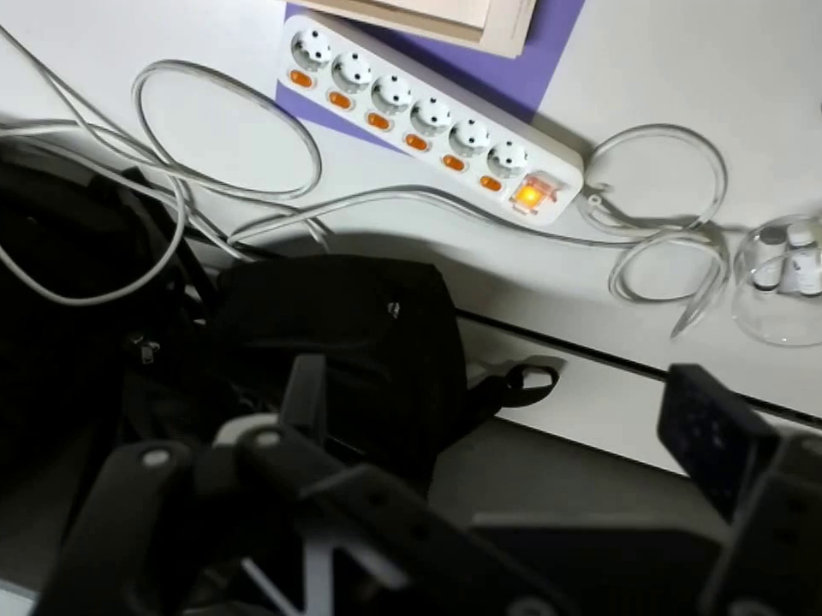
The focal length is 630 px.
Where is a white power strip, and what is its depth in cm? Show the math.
Location: (343, 69)
Opposite edges: (283, 37), (571, 200)
Size in pixels = √((571 − 283)² + (200 − 37)²) = 331 px
Physical size ≈ 31.2 cm
Depth = focal length × physical size / size in pixels = 630 × 31.2 / 331 = 59.4 cm
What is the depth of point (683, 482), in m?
0.880
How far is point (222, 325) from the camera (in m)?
0.732
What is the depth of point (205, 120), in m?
0.701
